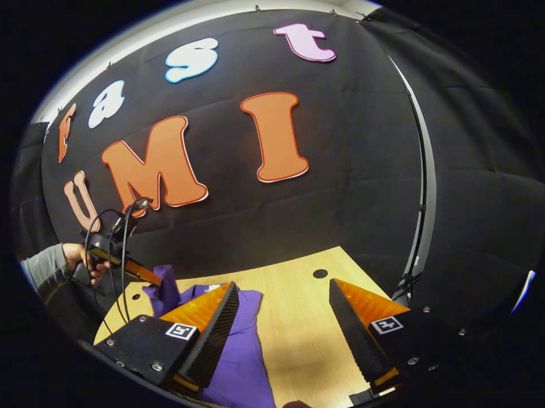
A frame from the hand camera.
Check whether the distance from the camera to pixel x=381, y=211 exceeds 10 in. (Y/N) Y
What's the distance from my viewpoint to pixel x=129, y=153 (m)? 0.41 m
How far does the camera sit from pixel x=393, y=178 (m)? 0.56 m
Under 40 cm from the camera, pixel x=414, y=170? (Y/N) N
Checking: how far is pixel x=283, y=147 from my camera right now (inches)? 20 in
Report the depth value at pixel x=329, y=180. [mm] 584 mm
